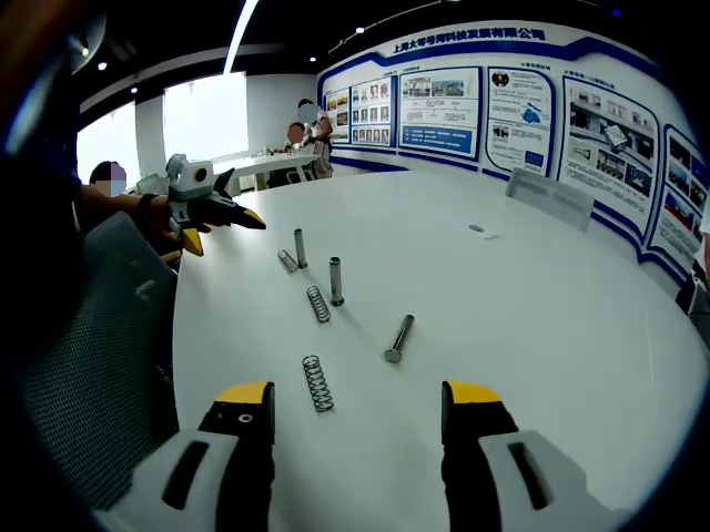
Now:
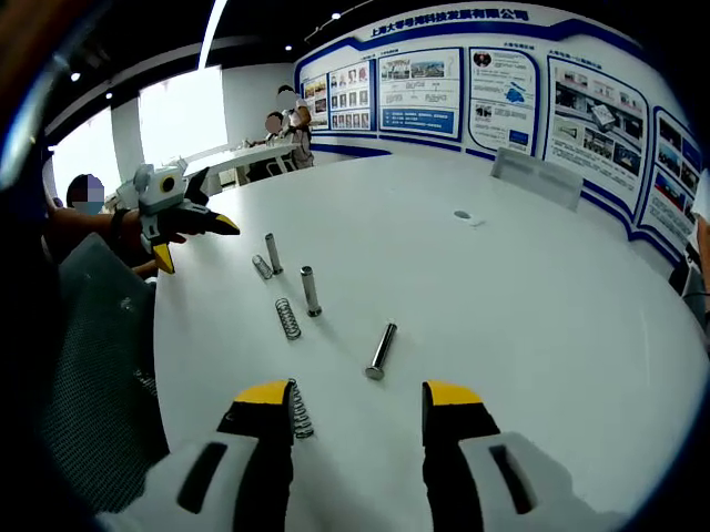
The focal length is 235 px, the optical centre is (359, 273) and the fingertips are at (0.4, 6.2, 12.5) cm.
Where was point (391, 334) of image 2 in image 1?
[408, 323]
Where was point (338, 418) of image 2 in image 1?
[357, 395]
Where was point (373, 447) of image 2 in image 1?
[388, 424]
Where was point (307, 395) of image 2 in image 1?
[329, 372]
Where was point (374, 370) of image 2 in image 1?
[393, 353]
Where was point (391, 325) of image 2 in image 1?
[409, 316]
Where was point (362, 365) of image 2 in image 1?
[381, 348]
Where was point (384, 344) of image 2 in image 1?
[402, 331]
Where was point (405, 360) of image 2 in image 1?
[419, 350]
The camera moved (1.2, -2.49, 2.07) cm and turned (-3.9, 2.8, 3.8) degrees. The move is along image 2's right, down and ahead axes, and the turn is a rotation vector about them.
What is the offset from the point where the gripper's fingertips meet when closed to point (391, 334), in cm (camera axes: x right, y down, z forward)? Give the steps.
In image 1: (408, 323)
Lens distortion: small
Without the rotation = (408, 323) rotated by (3.9, -2.8, -3.8) degrees = (398, 303)
Disparity in y = 303 - 334 = -31 px
Pixels from centre = 303 - 273 = 30 px
Depth = (focal length × move down - pixels from centre × move ahead) / disparity = (235 × (-2.49) - 30 × 2.07) / (-31) = (-585.15 - 62.1) / (-31) = -647.25 / (-31) = 20.9 cm
Right of the camera ≈ 2.9 cm
Down from the camera ≈ 5.6 cm
From the fingertips = (right, down, depth) - fingertips = (2.9, 5.6, 20.9) - (0.4, 6.2, 12.5) = (2.5, -0.6, 8.4) cm
Between the fingers? no
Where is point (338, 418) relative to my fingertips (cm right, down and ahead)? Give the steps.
In image 1: (357, 395)
Lens distortion: too large to triangulate
Depth ≈ 15.9 cm
Right of the camera ≈ -1.6 cm
Down from the camera ≈ 11.5 cm
From the fingertips = (right, down, depth) - fingertips = (-1.6, 11.5, 15.9) - (0.4, 6.2, 12.5) = (-2.0, 5.3, 3.4) cm
Between the fingers? no
